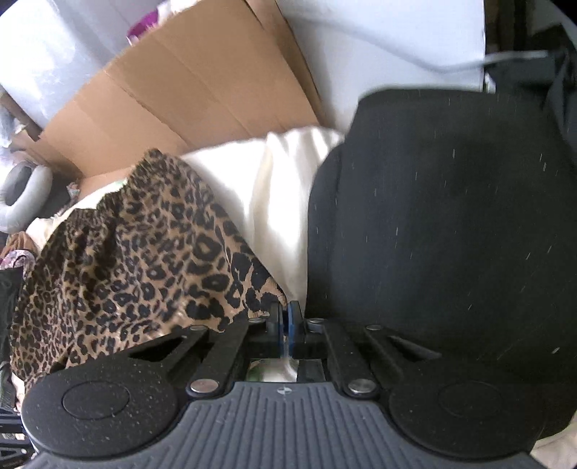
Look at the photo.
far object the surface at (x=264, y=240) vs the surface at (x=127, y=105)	The surface at (x=127, y=105)
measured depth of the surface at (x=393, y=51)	21.2 centimetres
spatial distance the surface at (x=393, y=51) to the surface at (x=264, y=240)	23.7 centimetres
